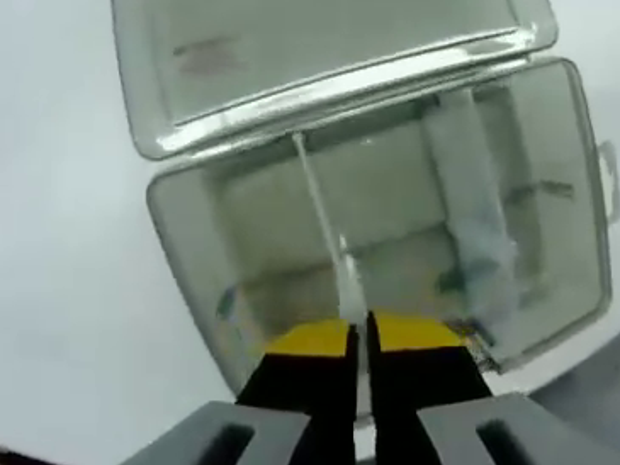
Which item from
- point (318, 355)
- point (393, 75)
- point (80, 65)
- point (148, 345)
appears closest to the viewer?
point (318, 355)

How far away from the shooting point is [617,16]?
0.128 meters

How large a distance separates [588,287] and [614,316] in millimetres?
103

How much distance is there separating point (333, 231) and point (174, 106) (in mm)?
85

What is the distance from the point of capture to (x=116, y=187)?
0.156 m

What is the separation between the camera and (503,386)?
7.30 inches

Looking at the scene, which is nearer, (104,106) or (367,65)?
(367,65)

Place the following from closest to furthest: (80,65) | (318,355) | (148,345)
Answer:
(318,355)
(80,65)
(148,345)

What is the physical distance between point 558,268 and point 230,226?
159 mm

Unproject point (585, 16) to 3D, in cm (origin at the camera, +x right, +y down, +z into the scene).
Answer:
(15.3, -11.4, 13.0)

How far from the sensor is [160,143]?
0.113 meters

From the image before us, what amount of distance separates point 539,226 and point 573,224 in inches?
1.07

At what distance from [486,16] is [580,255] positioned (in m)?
0.113

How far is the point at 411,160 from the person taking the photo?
152 millimetres

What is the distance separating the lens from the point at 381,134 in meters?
0.149

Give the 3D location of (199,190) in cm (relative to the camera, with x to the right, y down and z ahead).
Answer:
(-5.0, -1.7, 15.6)

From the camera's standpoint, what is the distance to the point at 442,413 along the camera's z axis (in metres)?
0.061

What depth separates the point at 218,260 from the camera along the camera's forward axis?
16.3 cm

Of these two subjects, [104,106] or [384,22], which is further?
[104,106]

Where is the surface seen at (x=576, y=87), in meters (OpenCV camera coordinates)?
(0.100, -0.050, 0.100)

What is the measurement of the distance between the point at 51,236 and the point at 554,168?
257mm

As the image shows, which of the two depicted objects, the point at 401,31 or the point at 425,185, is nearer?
the point at 401,31

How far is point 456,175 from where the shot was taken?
153 millimetres
